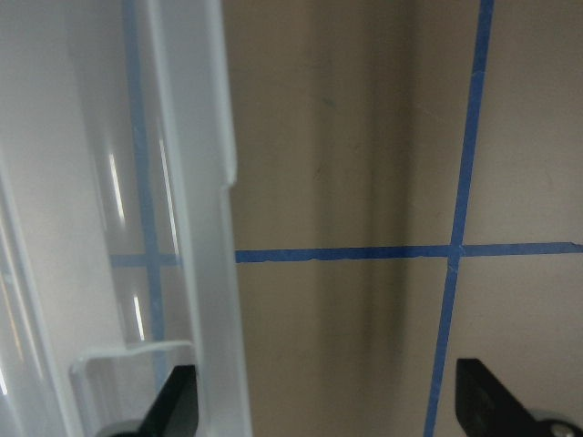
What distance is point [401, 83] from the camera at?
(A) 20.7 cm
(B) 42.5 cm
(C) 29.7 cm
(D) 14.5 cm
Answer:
C
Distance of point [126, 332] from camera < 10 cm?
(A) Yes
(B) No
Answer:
B
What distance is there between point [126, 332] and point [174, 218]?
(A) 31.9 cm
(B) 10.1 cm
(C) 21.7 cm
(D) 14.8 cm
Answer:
B
